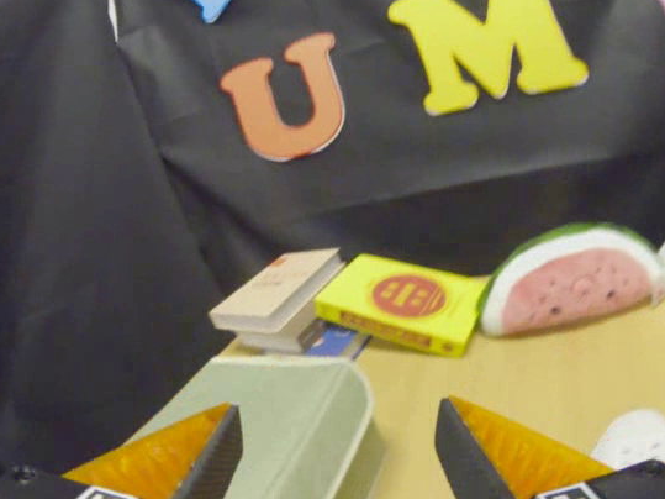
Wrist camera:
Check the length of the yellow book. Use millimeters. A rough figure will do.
Lengthwise, the yellow book comes in at around 241 mm.
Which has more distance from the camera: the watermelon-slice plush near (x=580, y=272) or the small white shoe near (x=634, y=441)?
Out of the small white shoe near (x=634, y=441) and the watermelon-slice plush near (x=580, y=272), the one further from the camera is the watermelon-slice plush.
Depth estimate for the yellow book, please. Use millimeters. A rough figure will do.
The distance from the camera to the yellow book is 598 mm.
